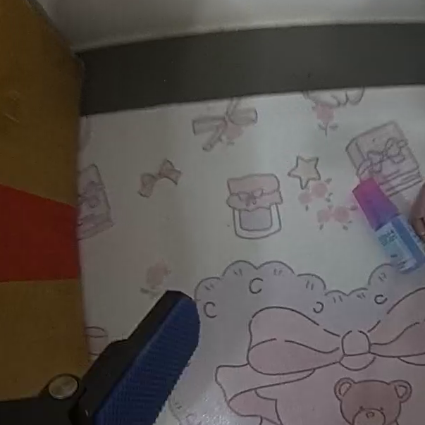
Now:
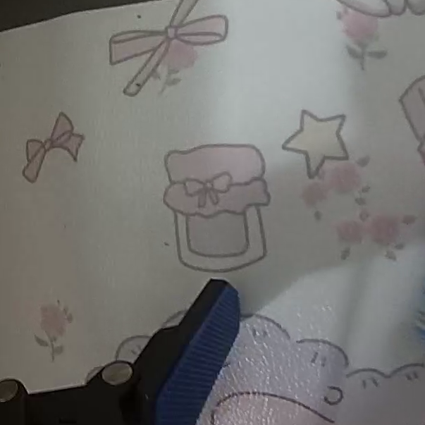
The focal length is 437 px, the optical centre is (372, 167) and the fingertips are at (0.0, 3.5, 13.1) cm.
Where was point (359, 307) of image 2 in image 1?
[330, 255]
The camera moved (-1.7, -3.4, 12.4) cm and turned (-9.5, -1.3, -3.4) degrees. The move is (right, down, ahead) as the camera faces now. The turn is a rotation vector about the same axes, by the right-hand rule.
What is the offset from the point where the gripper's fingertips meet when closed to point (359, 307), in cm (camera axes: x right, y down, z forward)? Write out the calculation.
Match in image 1: (330, 255)
Lens distortion: small
With the camera's turn undone = (330, 255) rotated by (9.5, 1.3, 3.4) degrees = (338, 179)
Disparity in y = 179 - 307 = -128 px
Pixels from centre = 179 - 167 = 12 px
Depth = (focal length × move down - pixels from centre × move ahead) / disparity = (437 × (-3.4) - 12 × 12.4) / (-128) = (-1485.8 - 148.8) / (-128) = -1634.6 / (-128) = 12.8 cm
Right of the camera ≈ -0.4 cm
Down from the camera ≈ 4.3 cm
Offset = (right, down, depth) - fingertips = (-0.4, 4.3, 12.8) - (0.0, 3.5, 13.1) = (-0.4, 0.8, -0.3) cm
Between the fingers? yes
